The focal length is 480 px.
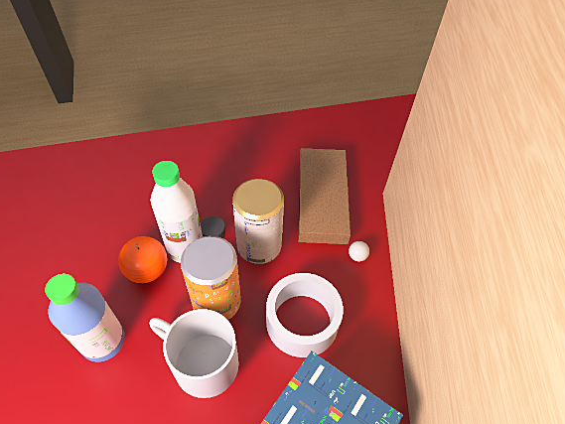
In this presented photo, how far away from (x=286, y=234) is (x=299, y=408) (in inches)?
11.20

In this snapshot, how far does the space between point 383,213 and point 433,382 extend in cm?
30.7

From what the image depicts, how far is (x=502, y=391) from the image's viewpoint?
13.71 inches

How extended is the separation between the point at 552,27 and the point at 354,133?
0.55 metres

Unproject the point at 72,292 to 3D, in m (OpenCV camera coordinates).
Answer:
(-0.217, 0.083, 0.489)

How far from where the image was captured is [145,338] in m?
0.62

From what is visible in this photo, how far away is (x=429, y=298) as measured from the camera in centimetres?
52.0

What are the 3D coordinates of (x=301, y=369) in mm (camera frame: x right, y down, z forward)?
(20, 171, 515)

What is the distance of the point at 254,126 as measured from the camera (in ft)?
2.79

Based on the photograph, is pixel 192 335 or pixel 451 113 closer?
pixel 451 113

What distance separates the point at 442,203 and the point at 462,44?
15.5 centimetres

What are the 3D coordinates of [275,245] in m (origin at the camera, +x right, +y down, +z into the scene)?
(-0.010, 0.047, 0.663)

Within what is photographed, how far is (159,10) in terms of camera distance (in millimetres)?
2232

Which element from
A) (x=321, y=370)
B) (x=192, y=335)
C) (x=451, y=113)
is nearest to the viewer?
(x=451, y=113)

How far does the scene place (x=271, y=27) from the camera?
85.87 inches

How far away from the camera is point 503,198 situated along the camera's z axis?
14.13 inches

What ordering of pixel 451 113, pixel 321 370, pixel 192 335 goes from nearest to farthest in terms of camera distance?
1. pixel 451 113
2. pixel 321 370
3. pixel 192 335

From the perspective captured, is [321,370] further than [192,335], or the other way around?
[192,335]

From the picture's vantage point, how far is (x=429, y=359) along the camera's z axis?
51.2 centimetres

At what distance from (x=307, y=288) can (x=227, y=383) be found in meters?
0.16

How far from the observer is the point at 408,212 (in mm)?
617

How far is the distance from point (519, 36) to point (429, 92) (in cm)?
20.5
